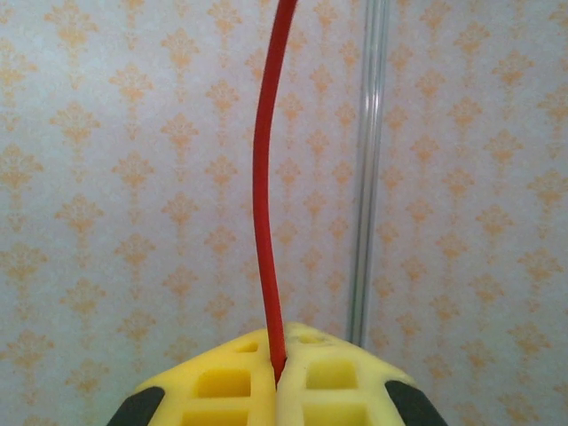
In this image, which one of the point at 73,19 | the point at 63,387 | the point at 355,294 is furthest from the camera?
the point at 355,294

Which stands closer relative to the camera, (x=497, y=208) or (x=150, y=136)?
(x=150, y=136)

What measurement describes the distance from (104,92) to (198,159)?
162 mm

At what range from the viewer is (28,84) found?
42.9cm

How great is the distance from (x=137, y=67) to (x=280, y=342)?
20.68 inches

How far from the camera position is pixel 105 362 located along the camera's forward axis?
1.727 feet

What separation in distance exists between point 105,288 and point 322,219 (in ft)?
1.411

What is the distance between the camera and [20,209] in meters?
0.441

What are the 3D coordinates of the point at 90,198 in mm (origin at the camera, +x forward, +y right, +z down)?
(485, -265, -22)

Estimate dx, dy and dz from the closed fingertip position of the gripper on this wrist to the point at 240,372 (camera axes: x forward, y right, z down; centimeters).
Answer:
(-2.2, -0.9, -0.2)

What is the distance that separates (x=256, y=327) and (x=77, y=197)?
0.396 m

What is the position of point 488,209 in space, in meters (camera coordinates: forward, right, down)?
(0.594, 0.358, -0.007)

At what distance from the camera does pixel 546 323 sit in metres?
0.536

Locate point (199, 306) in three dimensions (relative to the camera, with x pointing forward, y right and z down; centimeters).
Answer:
(60.7, -14.0, 16.2)

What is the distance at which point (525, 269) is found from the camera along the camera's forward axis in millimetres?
554

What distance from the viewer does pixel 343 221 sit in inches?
30.69

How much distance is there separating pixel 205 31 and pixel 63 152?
28.1 cm

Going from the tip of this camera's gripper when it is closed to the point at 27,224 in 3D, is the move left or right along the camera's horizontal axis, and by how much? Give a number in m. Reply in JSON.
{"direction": "left", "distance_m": 0.327}

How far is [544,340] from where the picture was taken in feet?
1.769

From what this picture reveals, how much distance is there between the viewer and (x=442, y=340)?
0.676 m

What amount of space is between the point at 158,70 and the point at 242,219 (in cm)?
27.7

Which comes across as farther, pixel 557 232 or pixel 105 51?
pixel 557 232

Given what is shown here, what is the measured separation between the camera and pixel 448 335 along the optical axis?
26.18 inches

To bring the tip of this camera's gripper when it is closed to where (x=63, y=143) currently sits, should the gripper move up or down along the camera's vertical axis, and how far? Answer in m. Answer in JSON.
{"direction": "up", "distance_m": 0.128}

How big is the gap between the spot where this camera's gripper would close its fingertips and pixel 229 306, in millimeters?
573

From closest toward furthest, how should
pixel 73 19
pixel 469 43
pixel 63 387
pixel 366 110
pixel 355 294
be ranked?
pixel 73 19
pixel 63 387
pixel 469 43
pixel 366 110
pixel 355 294

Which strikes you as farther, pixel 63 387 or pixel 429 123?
pixel 429 123
